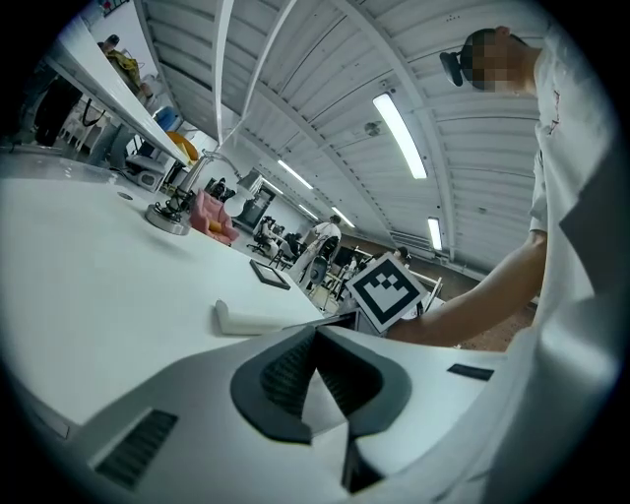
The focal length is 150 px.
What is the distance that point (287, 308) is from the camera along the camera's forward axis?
35.4cm

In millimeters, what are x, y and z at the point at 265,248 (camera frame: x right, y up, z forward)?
(-1468, 67, 4281)

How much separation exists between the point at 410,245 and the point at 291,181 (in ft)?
13.345

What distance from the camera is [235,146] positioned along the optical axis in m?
3.579

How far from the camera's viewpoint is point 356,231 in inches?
183.65

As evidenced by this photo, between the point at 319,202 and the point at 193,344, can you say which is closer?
the point at 193,344

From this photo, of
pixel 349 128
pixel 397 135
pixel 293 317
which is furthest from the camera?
pixel 349 128

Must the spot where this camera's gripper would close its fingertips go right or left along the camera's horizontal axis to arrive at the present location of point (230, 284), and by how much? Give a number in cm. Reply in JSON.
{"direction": "left", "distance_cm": 19.0}

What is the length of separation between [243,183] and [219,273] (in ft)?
0.708

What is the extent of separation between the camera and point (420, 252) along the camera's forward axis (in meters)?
3.803

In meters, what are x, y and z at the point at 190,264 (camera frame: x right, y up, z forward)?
(-0.256, -0.028, 0.254)

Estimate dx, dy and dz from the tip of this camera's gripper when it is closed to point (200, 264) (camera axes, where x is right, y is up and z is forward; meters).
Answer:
(-0.261, 0.023, 0.172)

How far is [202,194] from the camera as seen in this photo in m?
1.616

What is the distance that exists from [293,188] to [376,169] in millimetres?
2938

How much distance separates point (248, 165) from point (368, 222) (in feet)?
13.747

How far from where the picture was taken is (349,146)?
7.325ft

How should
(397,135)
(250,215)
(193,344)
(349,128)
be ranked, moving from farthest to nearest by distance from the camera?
1. (250,215)
2. (349,128)
3. (397,135)
4. (193,344)

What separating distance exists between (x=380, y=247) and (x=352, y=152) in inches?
115.22

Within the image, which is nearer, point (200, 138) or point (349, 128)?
point (349, 128)

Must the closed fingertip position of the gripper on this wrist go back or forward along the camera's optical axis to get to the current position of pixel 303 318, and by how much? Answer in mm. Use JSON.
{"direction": "forward", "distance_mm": 237}

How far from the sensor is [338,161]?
8.760 ft

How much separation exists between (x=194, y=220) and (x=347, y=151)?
2647 mm

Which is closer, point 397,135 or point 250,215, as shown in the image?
point 397,135

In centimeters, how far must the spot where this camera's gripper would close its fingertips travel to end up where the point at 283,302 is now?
29.1

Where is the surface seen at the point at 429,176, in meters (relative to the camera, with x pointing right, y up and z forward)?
(1.758, 1.138, 1.810)

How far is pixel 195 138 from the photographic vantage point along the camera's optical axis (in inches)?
113.60

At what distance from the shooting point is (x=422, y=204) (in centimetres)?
247.3
